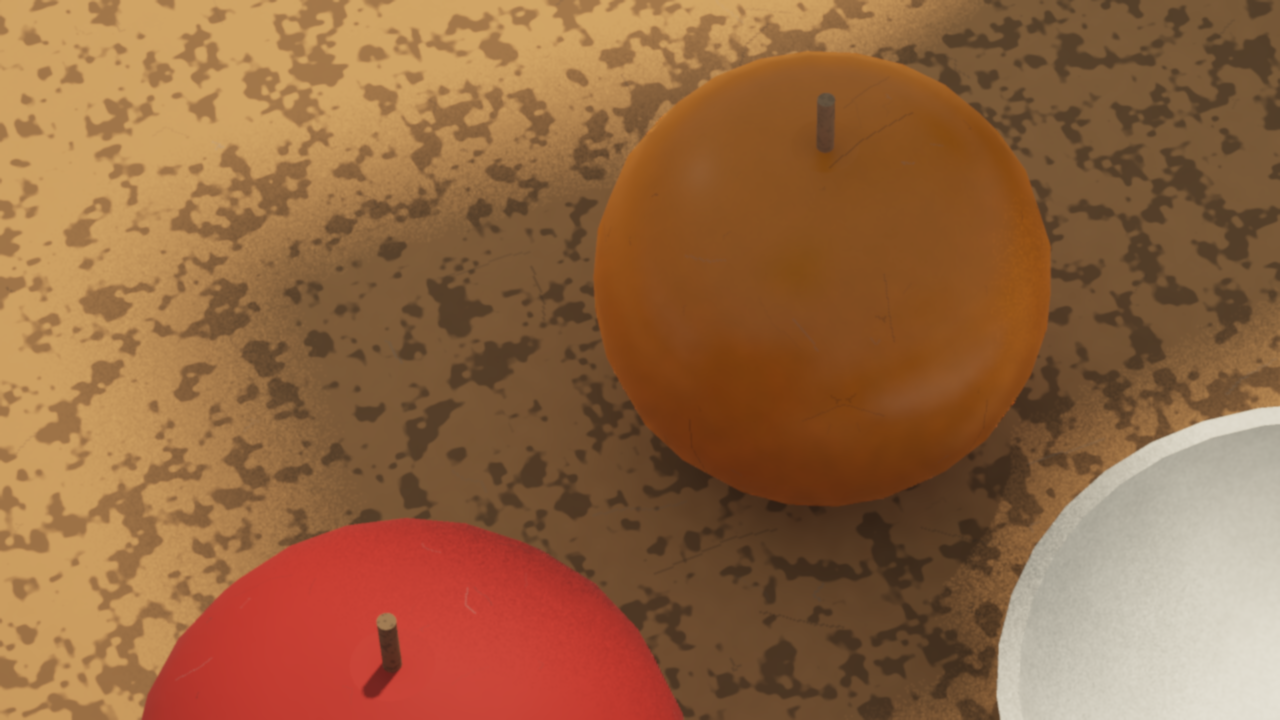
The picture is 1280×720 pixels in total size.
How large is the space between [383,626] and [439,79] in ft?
0.574

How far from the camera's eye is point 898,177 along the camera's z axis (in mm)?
551

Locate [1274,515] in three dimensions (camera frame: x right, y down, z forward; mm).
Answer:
(92, 23, 572)

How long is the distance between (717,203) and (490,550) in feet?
0.223

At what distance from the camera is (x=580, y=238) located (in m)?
0.623

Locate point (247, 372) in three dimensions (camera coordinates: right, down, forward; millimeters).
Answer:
(-61, 2, 609)

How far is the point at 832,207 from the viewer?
0.548 metres

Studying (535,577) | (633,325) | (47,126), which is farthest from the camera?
(47,126)

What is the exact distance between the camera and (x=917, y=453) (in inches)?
22.06

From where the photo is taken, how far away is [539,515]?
0.592 meters

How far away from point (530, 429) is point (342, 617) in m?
0.105

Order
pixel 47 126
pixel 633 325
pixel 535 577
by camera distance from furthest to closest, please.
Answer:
1. pixel 47 126
2. pixel 633 325
3. pixel 535 577

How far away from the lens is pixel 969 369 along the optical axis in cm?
55.5

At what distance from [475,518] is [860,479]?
64 millimetres

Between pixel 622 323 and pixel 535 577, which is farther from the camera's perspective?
pixel 622 323

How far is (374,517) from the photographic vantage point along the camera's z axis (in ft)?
1.943

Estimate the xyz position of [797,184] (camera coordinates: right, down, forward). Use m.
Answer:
(0.022, -0.025, 0.550)

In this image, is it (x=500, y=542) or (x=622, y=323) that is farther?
(x=622, y=323)

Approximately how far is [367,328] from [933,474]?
98mm

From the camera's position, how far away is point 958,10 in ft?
2.129

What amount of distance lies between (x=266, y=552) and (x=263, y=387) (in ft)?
0.100

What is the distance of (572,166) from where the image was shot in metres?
0.631
